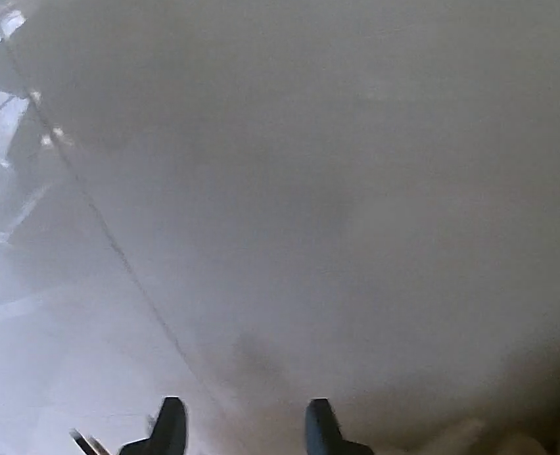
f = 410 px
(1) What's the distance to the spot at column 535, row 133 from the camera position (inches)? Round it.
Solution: 7 inches.
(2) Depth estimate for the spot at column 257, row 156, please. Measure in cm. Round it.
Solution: 19 centimeters.
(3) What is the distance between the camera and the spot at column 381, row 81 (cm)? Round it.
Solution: 18 centimeters.
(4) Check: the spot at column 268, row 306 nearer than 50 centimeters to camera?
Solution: Yes.
